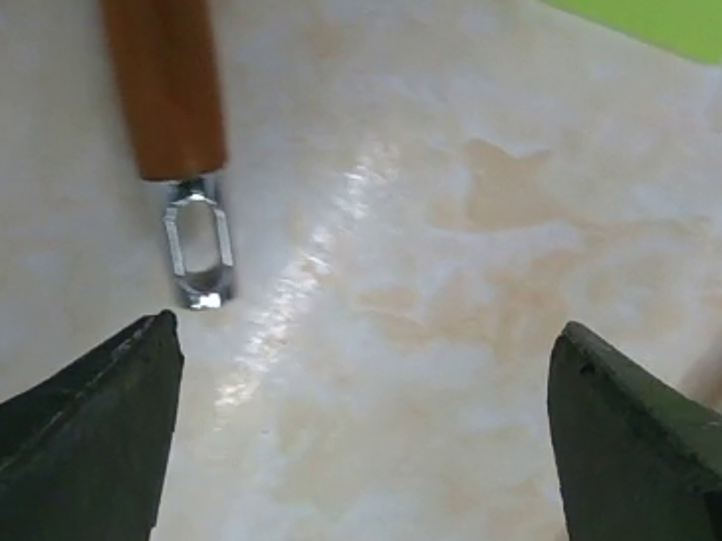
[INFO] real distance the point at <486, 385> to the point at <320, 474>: 0.063 m
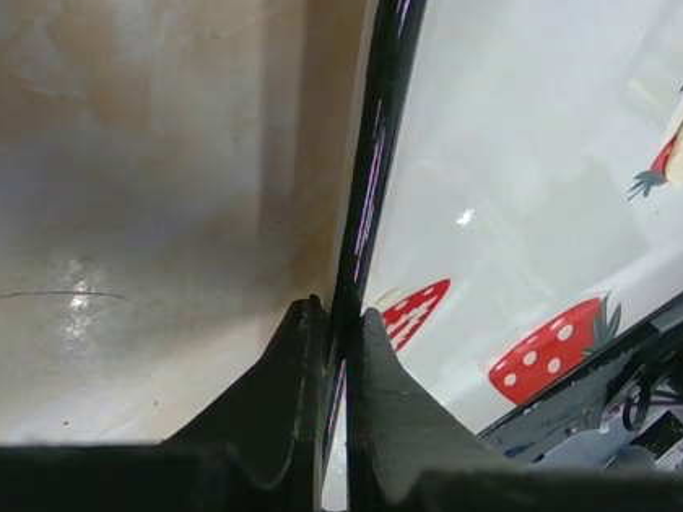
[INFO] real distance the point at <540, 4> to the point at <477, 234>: 0.070 m
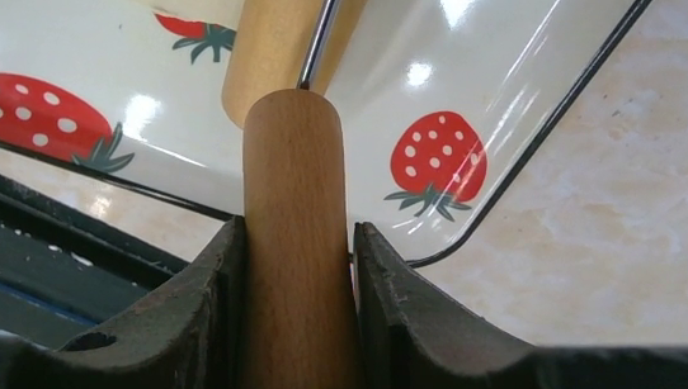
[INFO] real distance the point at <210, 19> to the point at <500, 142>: 0.142 m
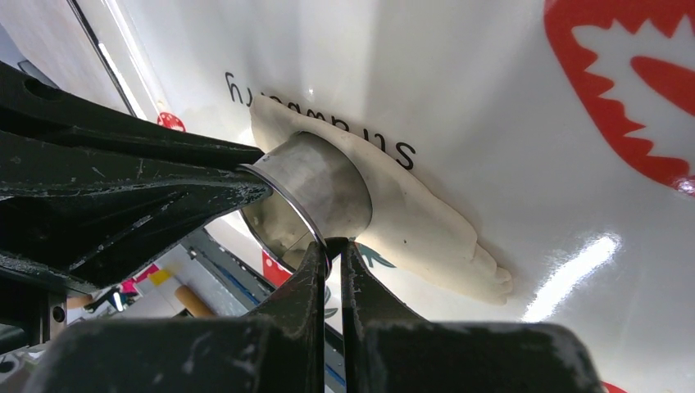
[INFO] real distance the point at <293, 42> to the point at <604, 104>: 0.097 m
